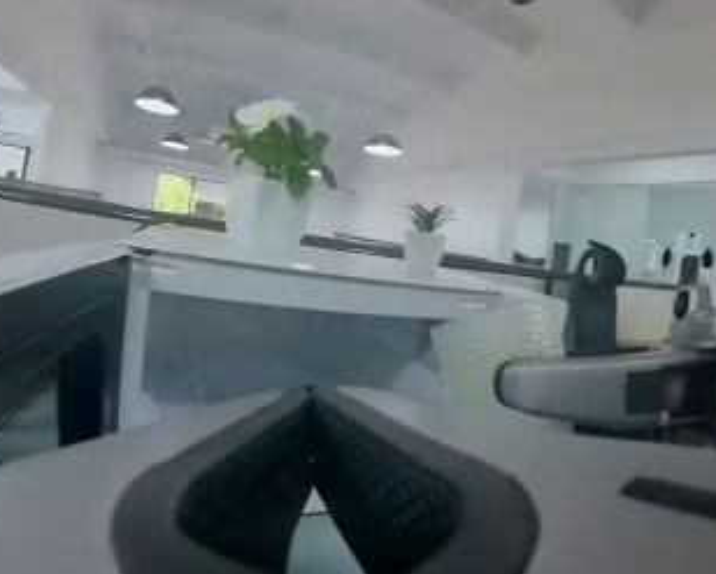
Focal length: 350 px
[request] What distance separates pixel column 147, row 40 from pixel column 612, row 201, in metres? Reply in plain English.
[reply] A string stretched from pixel column 147, row 40 to pixel column 612, row 201 would measure 6.36 metres.
[request] Depth to pixel column 147, row 40, please. (Unit: metres) Reply in plain English.
[reply] The camera sees pixel column 147, row 40 at a depth of 3.27 metres.
[request] Distance from camera: which is greater, pixel column 310, row 80 or pixel column 222, row 391? Reply in plain English.
[reply] Between pixel column 310, row 80 and pixel column 222, row 391, the greater distance from the camera belongs to pixel column 310, row 80.
